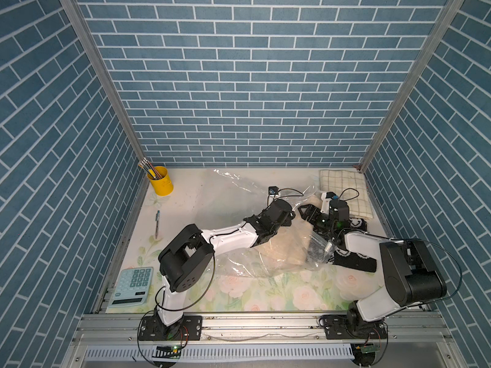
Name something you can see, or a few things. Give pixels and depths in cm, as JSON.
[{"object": "aluminium front rail", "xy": [268, 338], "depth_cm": 74.0}, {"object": "yellow pen cup", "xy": [163, 186], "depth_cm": 105.3}]
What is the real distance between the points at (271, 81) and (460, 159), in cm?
68.9
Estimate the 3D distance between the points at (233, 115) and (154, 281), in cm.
76.2
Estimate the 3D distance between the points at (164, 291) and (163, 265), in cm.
8.9
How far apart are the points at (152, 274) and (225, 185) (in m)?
0.504
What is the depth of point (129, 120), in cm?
103.2
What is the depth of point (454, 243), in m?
0.724
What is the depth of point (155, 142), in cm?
114.0
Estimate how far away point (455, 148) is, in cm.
72.0
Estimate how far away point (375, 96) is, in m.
0.957
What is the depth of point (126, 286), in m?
0.820
